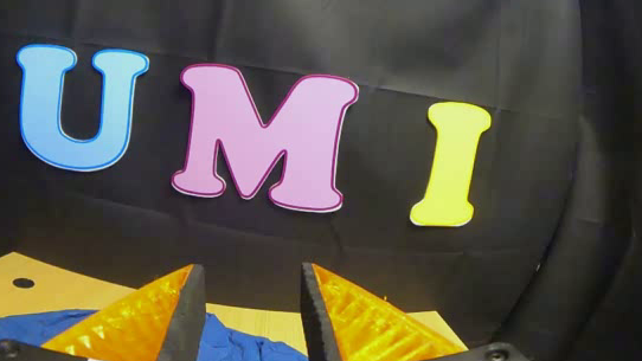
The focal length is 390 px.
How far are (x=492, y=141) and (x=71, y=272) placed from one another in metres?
1.095

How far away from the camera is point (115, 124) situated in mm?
707

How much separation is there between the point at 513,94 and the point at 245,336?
2.821 feet

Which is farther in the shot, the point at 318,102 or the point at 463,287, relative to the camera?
the point at 463,287

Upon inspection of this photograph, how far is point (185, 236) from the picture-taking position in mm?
788

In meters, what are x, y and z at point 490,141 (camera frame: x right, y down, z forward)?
(0.408, -0.085, 0.841)

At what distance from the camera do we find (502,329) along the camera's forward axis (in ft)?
3.261

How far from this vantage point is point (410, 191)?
819 millimetres

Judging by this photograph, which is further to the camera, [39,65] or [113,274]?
[113,274]

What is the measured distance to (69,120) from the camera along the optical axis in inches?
27.16

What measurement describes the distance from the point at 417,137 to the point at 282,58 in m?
0.346

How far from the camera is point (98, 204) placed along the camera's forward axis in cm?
75.1

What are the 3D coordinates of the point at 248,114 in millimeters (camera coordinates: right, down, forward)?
(-143, -148, 727)

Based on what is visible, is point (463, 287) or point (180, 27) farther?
point (463, 287)

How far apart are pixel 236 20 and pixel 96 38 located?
0.322 metres

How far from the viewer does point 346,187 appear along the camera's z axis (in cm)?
79.0

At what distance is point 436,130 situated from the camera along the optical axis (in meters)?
0.804

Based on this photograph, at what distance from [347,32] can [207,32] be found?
0.978 ft

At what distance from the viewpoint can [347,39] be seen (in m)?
0.742

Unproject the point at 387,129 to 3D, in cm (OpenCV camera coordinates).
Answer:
(14.2, -11.7, 78.4)

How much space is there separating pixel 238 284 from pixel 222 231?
0.158 meters
